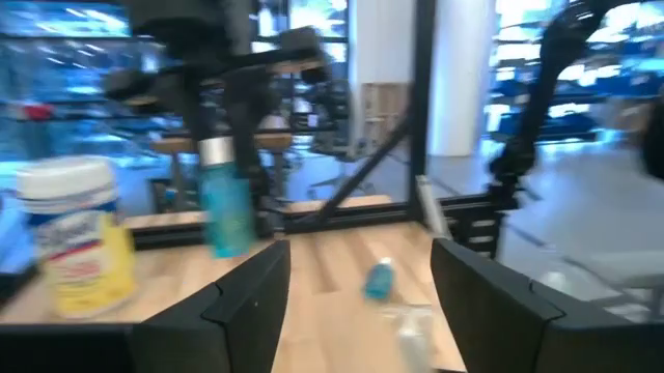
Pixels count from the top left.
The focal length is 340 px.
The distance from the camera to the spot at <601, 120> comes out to 14.4 ft.
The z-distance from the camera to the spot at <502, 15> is 13.8 ft.
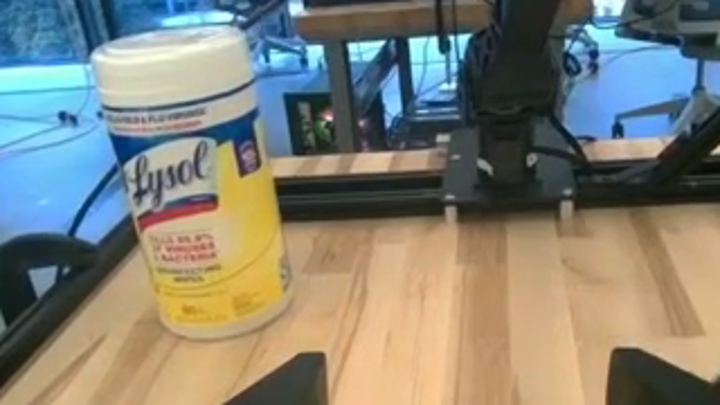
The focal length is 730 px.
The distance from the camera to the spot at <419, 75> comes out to 10.2 ft.
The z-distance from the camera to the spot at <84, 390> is 1.7 ft.
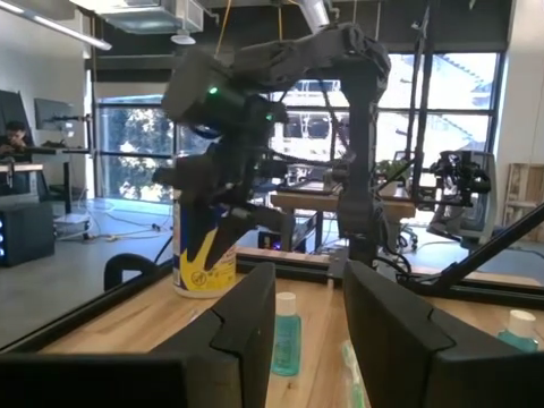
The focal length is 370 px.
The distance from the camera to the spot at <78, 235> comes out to 13.6 ft.
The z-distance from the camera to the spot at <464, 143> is 14.5 ft.
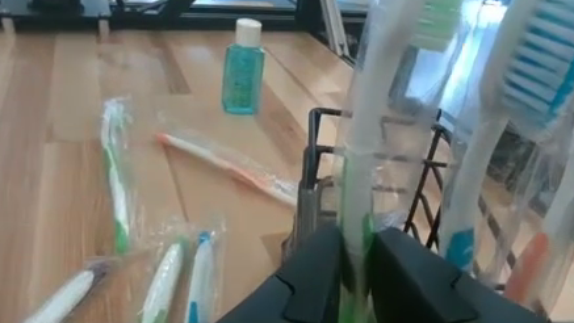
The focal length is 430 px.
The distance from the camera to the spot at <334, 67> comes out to 1.9 ft.
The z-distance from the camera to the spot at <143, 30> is 2.0 ft.
